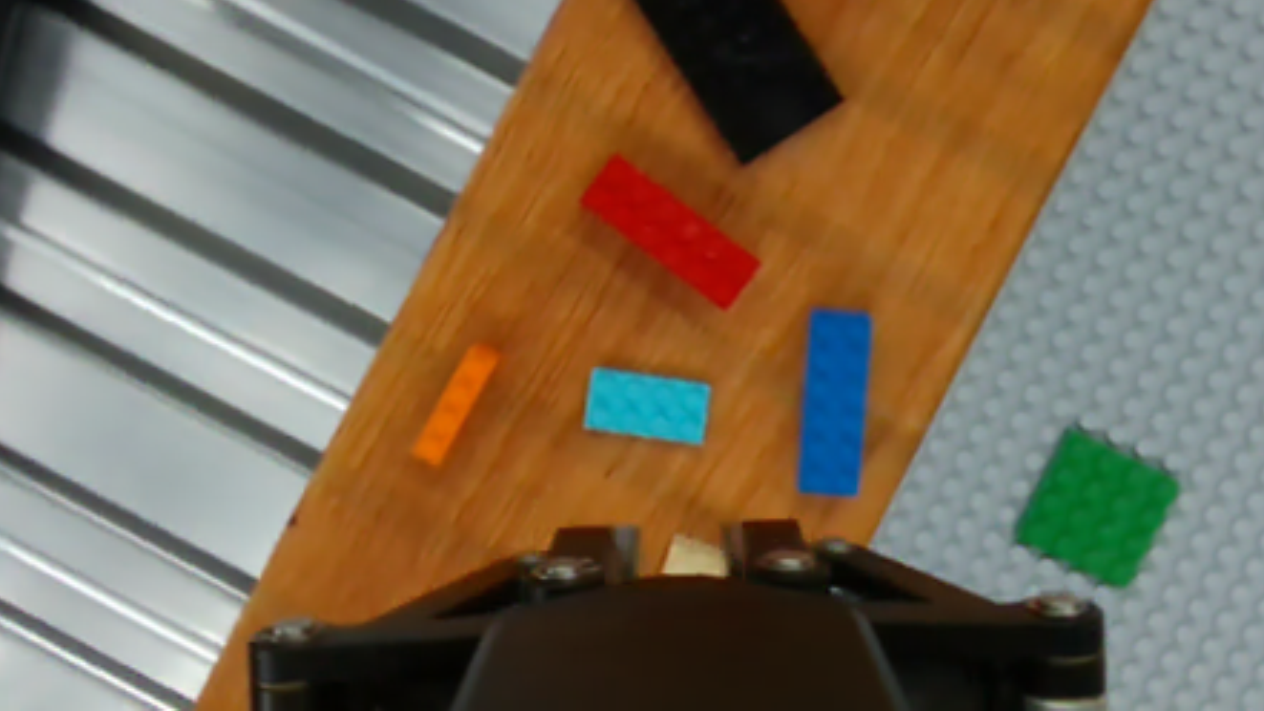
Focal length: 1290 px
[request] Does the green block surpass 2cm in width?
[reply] yes
